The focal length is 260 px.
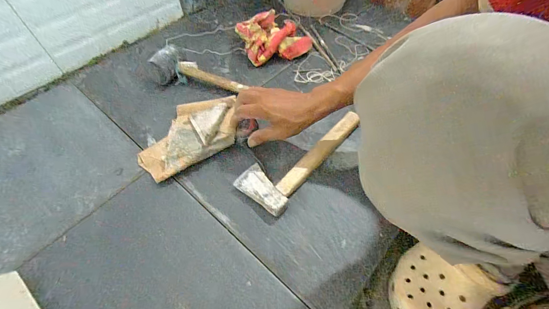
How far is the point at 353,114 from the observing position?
51.3cm

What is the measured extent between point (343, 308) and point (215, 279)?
0.578 ft

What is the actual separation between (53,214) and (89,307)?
187mm

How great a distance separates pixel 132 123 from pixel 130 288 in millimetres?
336

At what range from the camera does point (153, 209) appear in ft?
1.448

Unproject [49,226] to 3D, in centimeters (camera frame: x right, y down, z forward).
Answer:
(-37.0, 11.8, 43.2)

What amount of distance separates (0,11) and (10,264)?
54.7cm

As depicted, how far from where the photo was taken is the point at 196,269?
374mm

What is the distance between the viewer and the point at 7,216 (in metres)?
0.440

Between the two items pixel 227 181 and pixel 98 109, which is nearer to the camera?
pixel 227 181

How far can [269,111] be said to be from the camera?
40.9 centimetres

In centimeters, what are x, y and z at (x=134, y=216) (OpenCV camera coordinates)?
(-23.3, 10.3, 43.6)

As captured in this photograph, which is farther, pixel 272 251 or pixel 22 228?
pixel 22 228

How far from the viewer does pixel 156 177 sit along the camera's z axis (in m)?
0.461

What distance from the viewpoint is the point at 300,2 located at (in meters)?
0.808

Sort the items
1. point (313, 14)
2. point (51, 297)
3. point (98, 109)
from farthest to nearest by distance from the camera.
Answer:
point (313, 14) → point (98, 109) → point (51, 297)

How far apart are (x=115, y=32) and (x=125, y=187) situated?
22.59 inches

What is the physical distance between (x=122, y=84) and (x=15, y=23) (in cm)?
26.6

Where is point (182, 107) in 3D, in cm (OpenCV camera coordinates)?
(-19.5, -10.0, 55.6)

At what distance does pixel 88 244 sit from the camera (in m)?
0.413

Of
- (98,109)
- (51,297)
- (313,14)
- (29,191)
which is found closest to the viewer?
(51,297)

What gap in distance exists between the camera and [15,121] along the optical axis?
1.923 ft

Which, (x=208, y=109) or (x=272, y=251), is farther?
(x=208, y=109)
